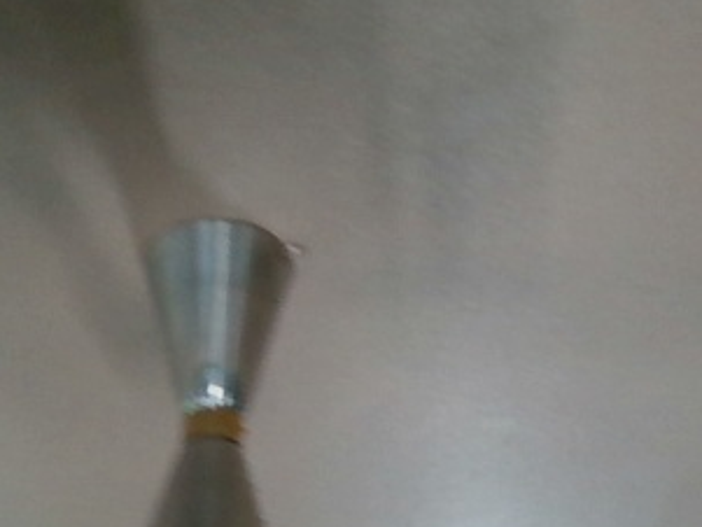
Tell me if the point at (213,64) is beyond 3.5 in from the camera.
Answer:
Yes
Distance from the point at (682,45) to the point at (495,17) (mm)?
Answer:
Estimated: 43 mm.
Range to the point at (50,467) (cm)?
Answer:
33.4 cm from the camera.
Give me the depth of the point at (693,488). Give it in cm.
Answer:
38.4 cm, roughly.
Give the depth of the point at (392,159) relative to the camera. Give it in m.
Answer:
Its depth is about 0.224 m.
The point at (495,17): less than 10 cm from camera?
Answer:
No
